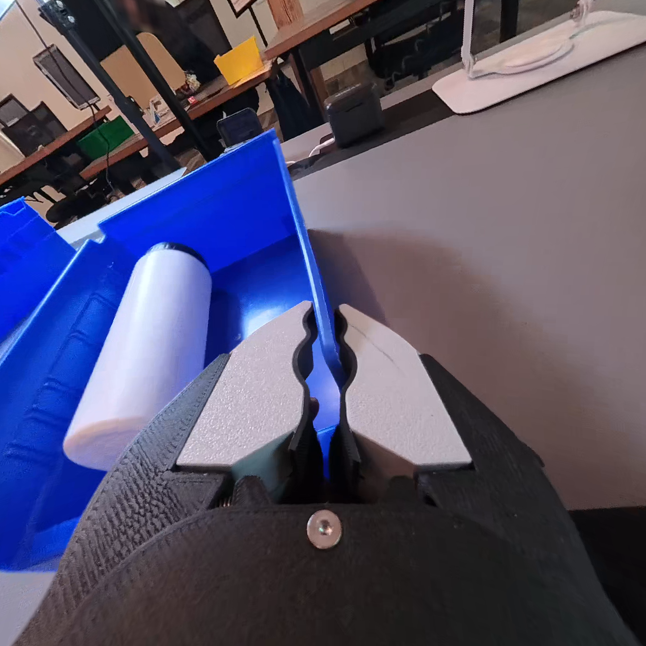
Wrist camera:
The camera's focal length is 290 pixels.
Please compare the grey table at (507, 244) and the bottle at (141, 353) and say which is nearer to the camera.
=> the bottle
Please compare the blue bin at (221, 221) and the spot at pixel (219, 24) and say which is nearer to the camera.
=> the blue bin at (221, 221)
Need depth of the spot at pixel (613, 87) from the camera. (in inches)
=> 11.5 inches
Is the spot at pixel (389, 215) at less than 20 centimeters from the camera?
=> no
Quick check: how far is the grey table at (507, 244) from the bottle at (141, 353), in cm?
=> 27.1 centimeters
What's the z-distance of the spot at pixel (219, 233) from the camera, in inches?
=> 13.3 inches
